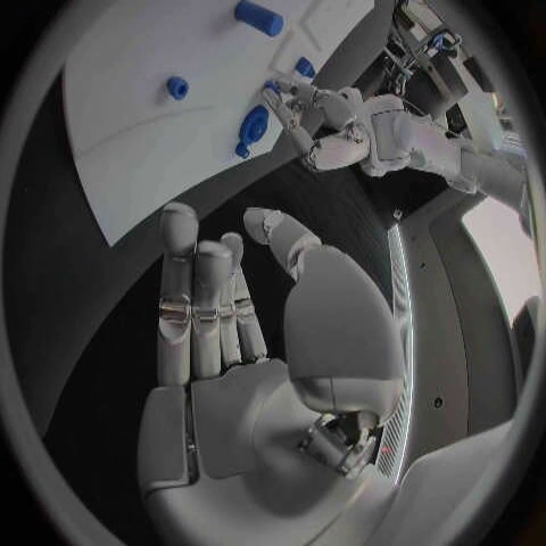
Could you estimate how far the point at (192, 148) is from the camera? 156 millimetres.
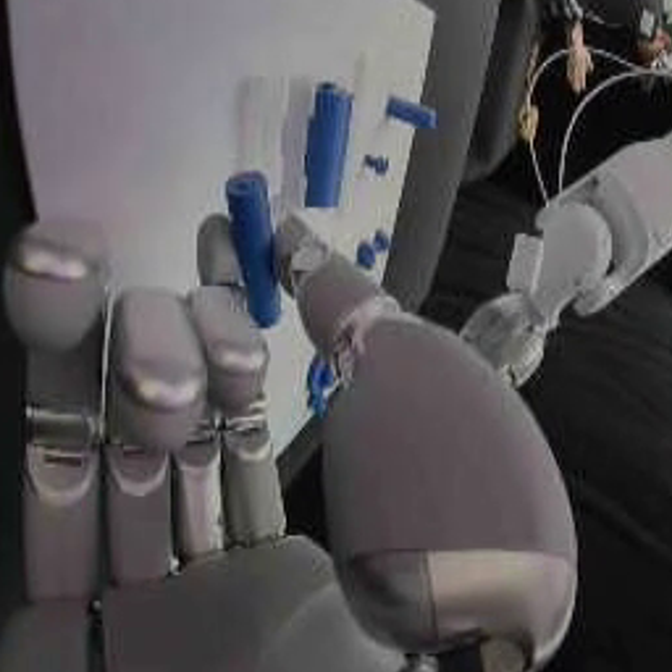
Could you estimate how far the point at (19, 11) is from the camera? 61 millimetres.
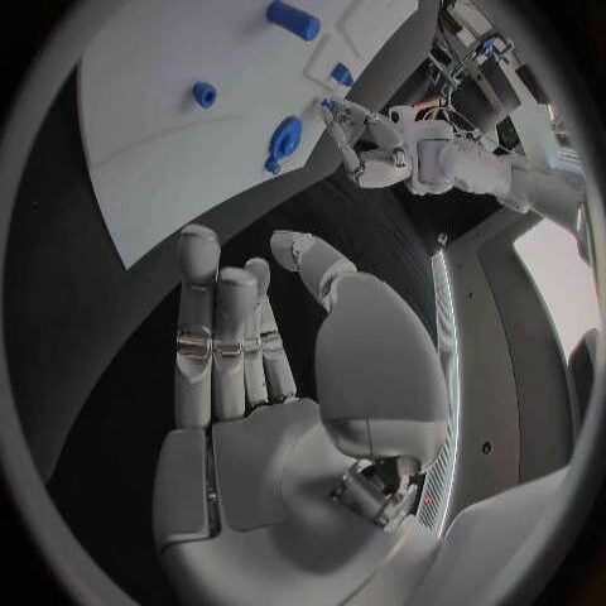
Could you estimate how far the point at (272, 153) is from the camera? 219 millimetres.
